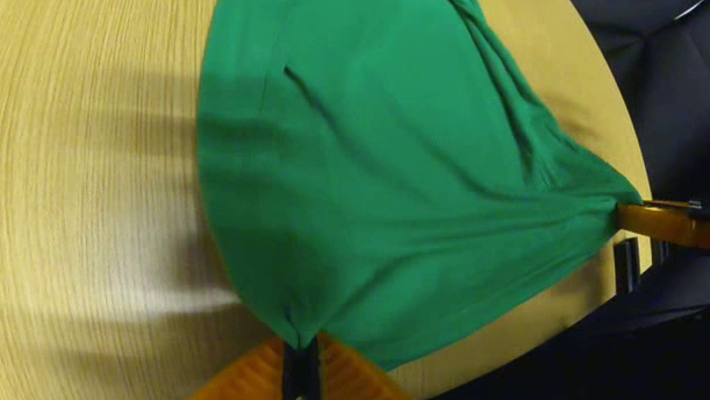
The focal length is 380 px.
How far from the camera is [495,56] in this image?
1.053ft

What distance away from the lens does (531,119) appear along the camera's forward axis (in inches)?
13.18

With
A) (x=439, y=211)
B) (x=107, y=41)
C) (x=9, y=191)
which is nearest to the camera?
(x=9, y=191)

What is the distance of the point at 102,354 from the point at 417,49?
12.92 inches

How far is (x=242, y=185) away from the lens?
19.6 cm

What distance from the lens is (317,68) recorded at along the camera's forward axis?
0.23 m

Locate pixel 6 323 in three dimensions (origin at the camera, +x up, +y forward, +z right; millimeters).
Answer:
(-80, 121, -182)

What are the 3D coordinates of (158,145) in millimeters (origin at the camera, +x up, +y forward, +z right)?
(34, 182, -108)

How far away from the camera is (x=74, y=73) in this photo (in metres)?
0.16

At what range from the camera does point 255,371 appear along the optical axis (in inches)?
4.44

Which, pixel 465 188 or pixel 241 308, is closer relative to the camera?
pixel 241 308

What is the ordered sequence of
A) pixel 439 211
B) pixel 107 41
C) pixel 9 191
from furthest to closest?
pixel 439 211
pixel 107 41
pixel 9 191

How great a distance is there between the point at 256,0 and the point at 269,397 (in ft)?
0.86

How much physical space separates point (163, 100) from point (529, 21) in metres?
0.48

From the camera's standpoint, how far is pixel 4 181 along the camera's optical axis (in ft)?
0.44

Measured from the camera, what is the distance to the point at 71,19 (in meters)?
0.16

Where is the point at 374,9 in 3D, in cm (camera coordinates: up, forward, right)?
(17.7, 27.0, 2.1)

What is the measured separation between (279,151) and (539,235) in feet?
0.77

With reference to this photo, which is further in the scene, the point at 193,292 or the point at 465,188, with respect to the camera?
the point at 465,188

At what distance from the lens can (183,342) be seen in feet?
0.55

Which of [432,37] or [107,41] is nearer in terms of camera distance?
[107,41]

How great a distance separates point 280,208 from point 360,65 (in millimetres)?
130

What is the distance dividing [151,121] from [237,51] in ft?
0.24
